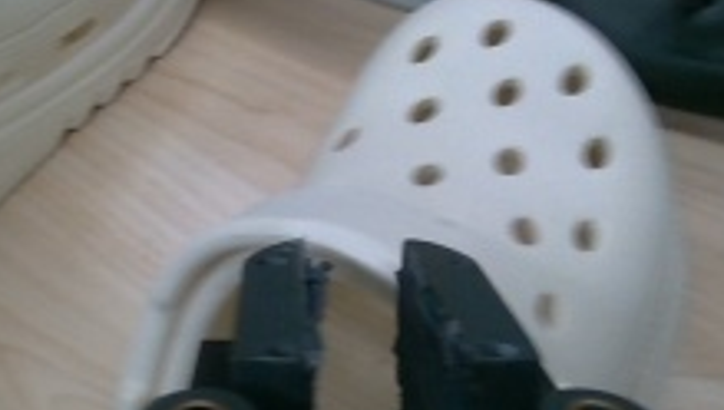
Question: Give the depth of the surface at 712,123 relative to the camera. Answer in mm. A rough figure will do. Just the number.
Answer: 252

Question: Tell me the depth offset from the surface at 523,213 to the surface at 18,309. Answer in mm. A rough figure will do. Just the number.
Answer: 84

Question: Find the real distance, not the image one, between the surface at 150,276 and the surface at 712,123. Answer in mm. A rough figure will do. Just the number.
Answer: 196

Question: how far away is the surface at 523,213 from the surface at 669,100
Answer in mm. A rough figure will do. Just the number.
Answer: 121

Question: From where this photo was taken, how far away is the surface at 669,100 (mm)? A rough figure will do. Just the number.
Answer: 252

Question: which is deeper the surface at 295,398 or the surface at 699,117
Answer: surface at 699,117

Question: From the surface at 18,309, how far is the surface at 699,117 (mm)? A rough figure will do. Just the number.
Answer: 242

